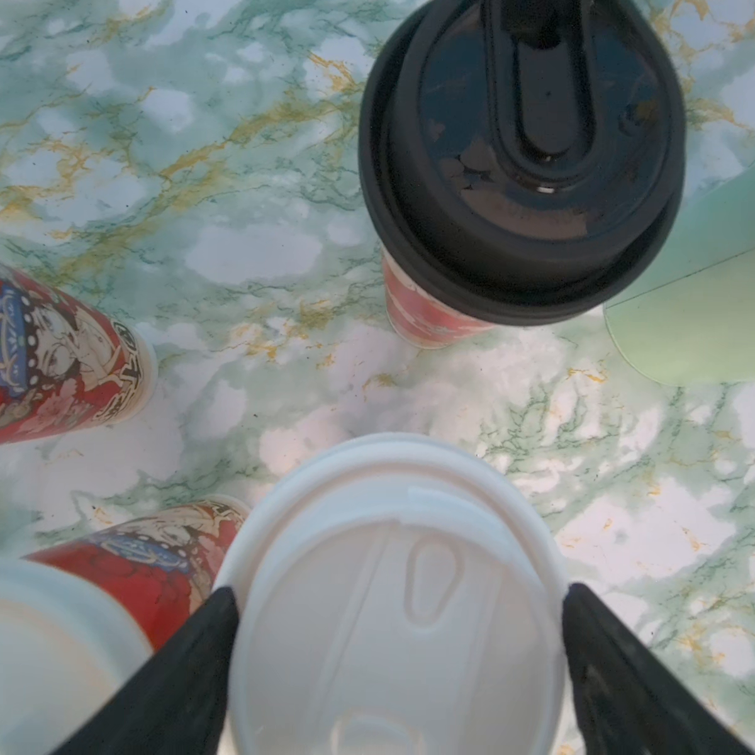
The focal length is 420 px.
Tell me whether the hand should shift up or down, as the wrist camera sees it, to point at the white-lidded cup at <392, 572>.
=> Up
